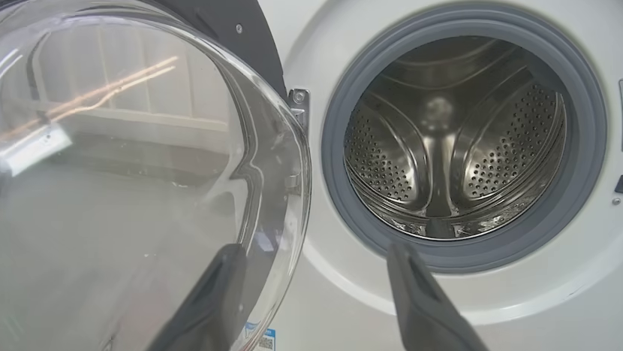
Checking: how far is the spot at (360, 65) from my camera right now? Roughly 0.467 meters
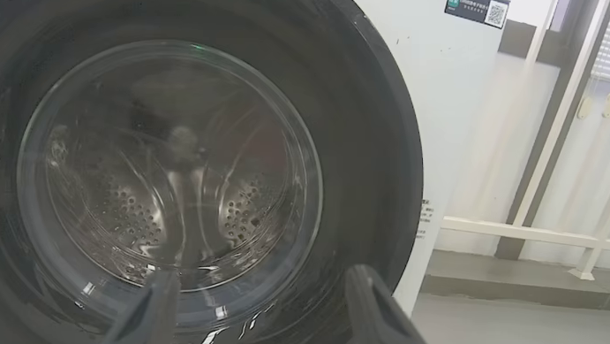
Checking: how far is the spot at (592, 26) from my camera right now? Roughly 1.504 meters
